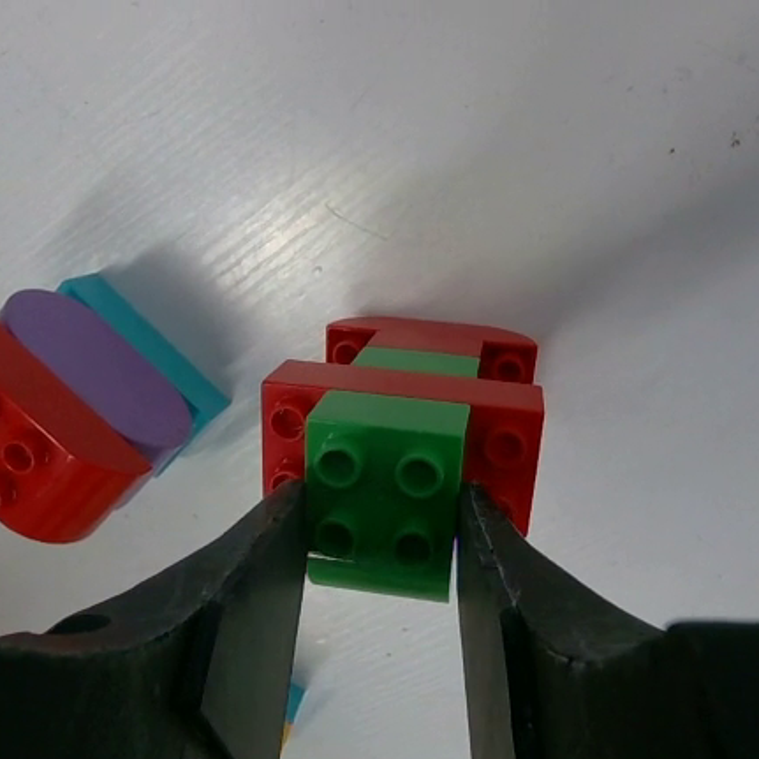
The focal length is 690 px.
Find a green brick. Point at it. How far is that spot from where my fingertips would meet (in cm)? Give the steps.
Where the fingertips would meet: at (381, 501), depth ≈ 14.9 cm
Green brick: at (383, 453), depth ≈ 13.6 cm
Forward = object depth − fingertip depth = 13.6 − 14.9 = -1.3 cm
Right of the fingertips ≈ 0.1 cm
Down from the fingertips ≈ -1.1 cm
Straight-line distance = √(forward² + right² + down²) = √((-1.3)² + 0.1² + (-1.1)²) = 1.7 cm
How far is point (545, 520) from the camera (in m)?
0.241
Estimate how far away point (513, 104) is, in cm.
20.0
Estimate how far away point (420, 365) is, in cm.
17.8
